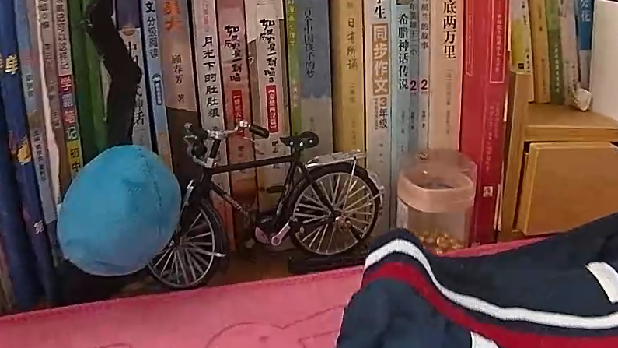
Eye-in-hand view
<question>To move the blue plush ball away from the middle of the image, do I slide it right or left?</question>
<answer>left</answer>
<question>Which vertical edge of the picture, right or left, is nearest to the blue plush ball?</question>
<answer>left</answer>
